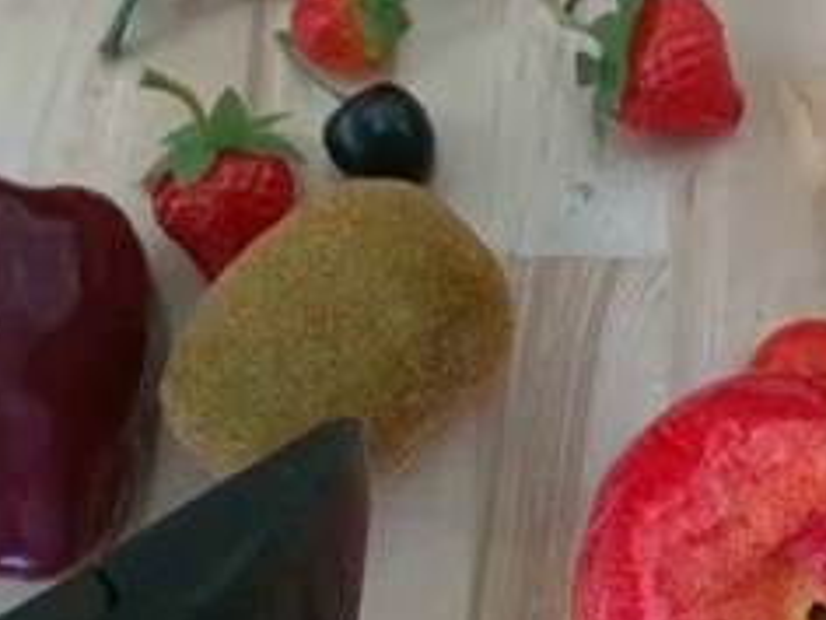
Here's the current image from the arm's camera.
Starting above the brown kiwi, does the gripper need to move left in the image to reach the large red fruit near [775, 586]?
no
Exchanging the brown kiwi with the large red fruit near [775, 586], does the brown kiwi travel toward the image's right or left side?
right
